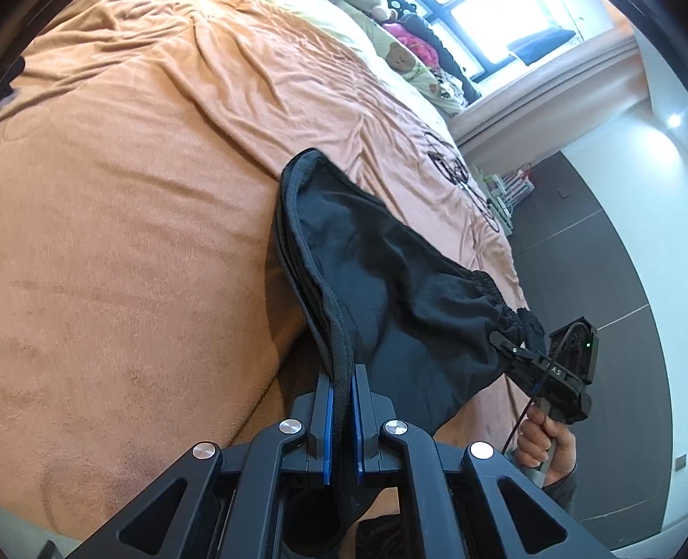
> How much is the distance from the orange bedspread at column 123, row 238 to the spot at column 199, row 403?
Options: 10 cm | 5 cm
10 cm
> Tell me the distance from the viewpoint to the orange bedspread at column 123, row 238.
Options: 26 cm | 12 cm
12 cm
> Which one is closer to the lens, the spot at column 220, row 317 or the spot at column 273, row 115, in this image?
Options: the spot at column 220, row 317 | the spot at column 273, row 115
the spot at column 220, row 317
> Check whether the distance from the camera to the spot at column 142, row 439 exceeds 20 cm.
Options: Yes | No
No
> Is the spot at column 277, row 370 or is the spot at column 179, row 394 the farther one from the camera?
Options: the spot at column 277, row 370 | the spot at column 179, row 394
the spot at column 277, row 370
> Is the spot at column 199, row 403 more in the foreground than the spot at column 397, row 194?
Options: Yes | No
Yes
